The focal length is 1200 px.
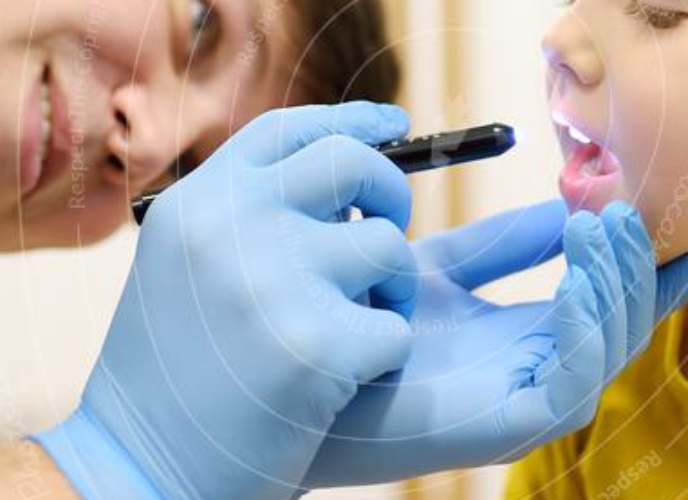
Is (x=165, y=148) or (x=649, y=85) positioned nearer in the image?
(x=649, y=85)

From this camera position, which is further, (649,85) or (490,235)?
(490,235)

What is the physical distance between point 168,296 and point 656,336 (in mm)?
276

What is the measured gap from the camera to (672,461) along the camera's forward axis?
0.65 metres

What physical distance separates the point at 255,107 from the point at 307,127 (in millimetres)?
59

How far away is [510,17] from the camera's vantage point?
2.07 feet

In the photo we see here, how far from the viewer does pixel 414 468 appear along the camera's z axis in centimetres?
62

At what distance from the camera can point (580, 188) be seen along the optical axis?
60 cm

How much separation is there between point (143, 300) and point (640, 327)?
0.25 meters

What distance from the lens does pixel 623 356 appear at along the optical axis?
597 millimetres

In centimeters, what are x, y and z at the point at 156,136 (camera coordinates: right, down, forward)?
(-10, -6, 67)

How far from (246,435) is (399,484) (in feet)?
0.38

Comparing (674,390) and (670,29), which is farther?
(674,390)

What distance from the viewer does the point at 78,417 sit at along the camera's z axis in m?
0.63

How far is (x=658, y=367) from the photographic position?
67 centimetres

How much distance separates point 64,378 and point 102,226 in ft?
0.30

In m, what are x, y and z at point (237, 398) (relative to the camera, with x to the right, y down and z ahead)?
(-0.05, 0.07, 0.59)

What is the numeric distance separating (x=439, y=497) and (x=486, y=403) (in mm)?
125

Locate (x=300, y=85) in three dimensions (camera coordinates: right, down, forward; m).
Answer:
(-0.02, -0.09, 0.65)

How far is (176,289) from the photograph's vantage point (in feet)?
2.00

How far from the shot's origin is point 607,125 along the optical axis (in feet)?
1.91
